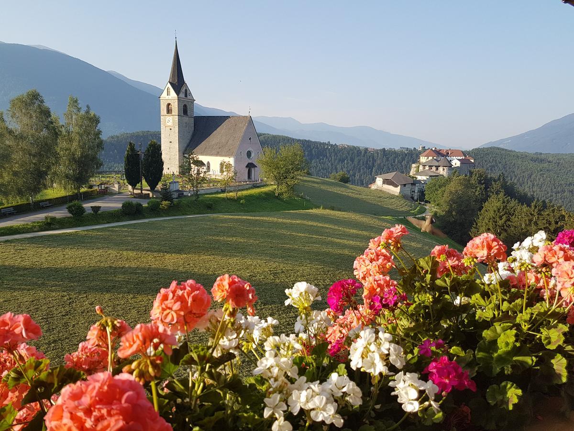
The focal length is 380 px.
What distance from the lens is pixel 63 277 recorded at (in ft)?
31.5

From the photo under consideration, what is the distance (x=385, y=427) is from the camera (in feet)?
6.02

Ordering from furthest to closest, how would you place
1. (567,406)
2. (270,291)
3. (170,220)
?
(170,220), (270,291), (567,406)

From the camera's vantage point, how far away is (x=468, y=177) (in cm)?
5350

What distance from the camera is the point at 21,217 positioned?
18125 millimetres

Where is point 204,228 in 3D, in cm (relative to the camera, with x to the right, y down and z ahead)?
(-366, 58, 1659)

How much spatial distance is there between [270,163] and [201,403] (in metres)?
29.8

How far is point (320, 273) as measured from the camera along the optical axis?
1083 centimetres

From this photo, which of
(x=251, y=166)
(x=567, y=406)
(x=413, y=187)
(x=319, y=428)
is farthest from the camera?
(x=413, y=187)

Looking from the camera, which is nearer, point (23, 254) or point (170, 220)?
point (23, 254)

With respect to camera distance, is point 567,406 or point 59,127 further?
point 59,127

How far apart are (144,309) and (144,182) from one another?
29767 mm

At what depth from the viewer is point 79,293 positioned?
8602 mm

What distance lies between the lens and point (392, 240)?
2.99 metres

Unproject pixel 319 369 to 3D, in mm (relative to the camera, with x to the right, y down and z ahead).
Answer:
(175, 835, 2035)

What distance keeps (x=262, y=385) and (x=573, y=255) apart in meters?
2.27

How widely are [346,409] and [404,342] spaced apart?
90 centimetres

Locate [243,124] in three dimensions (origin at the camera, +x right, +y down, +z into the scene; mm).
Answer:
(-4327, -9009, 37188)

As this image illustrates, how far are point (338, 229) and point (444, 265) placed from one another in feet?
52.4

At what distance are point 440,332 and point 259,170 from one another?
1381 inches

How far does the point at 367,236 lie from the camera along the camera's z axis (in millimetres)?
18031

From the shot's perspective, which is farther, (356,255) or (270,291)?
(356,255)

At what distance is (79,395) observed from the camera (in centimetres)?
93
